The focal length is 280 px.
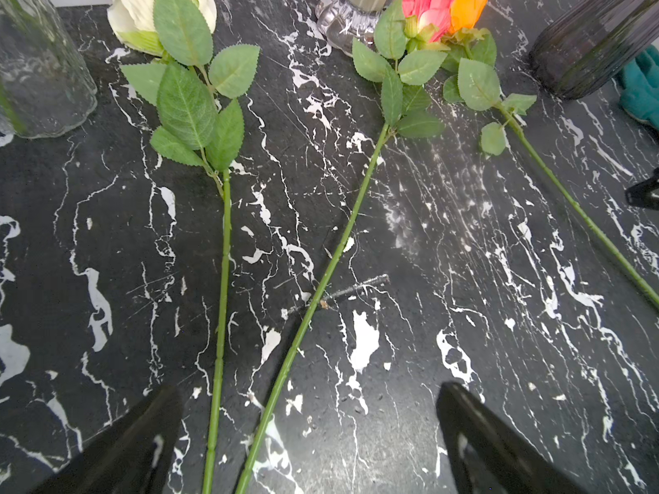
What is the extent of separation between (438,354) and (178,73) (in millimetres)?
293

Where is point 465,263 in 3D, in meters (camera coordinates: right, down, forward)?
(0.129, 0.015, 0.274)

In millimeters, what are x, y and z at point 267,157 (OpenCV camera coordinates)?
(-56, -75, 243)

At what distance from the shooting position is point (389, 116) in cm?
28.0

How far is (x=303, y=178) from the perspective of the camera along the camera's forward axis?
248 mm

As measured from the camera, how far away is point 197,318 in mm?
192

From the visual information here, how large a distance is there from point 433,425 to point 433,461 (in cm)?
2.2

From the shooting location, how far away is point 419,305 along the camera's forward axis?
9.72 inches

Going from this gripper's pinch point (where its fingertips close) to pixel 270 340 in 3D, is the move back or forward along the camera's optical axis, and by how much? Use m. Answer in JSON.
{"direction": "forward", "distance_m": 0.107}

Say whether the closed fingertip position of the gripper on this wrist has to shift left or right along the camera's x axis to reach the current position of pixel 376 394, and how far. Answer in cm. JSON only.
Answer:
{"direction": "right", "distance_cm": 4.1}

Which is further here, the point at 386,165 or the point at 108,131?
the point at 386,165

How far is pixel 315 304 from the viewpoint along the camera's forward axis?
0.694 feet

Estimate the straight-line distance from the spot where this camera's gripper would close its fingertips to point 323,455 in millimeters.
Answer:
130

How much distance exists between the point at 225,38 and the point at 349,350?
299 millimetres

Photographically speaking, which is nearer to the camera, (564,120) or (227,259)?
(227,259)

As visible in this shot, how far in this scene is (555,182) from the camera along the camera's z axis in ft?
1.114

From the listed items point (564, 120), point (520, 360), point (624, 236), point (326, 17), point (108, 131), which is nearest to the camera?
point (108, 131)

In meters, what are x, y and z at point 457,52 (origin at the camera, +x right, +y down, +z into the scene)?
(0.153, -0.220, 0.339)

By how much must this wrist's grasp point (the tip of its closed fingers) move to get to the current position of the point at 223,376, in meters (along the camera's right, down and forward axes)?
(-0.067, 0.035, 0.091)

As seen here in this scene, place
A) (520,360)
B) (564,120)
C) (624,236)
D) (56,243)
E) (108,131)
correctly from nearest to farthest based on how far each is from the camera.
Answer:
(56,243)
(108,131)
(520,360)
(624,236)
(564,120)

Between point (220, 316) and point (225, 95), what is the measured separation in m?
0.169

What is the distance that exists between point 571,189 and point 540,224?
7.9cm

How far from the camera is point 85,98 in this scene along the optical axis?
7.78 inches

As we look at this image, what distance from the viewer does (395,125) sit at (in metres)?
0.288

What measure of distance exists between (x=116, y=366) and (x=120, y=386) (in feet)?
0.039

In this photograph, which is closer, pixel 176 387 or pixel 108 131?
pixel 176 387

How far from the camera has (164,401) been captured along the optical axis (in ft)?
0.266
